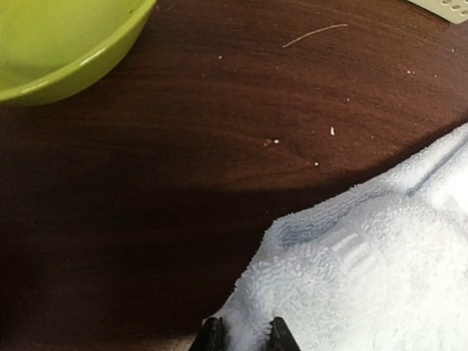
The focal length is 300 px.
> Which half of the frame is the worse place to drop a tool that must not touch the part of the lime-green bowl at [42, 24], left or right?
left
> Which direction, left or right, would a camera pan that heads toward the cream-white towel at [388, 278]?
right
> Tapping the cream-white towel at [388, 278] on its left edge sends it which way, away from the centre or toward the centre of the image?
away from the centre
